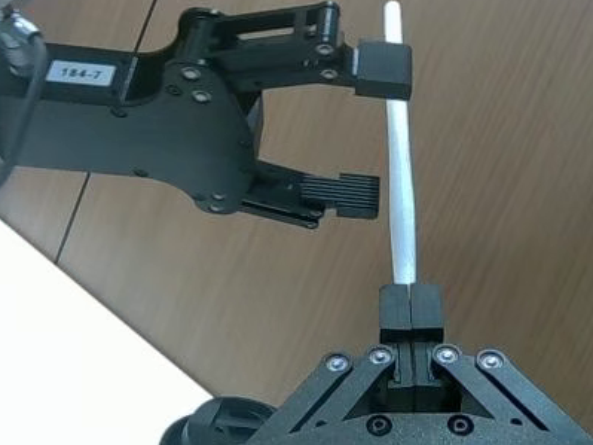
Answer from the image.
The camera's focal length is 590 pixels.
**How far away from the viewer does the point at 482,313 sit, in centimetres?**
About 43.4cm from the camera.

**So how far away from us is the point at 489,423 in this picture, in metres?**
About 0.117m.

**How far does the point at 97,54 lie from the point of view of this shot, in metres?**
The point at 97,54 sits about 0.214m away.

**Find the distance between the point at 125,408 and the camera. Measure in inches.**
That's 19.3in.

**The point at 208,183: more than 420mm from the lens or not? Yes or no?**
no

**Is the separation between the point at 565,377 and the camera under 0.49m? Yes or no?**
yes

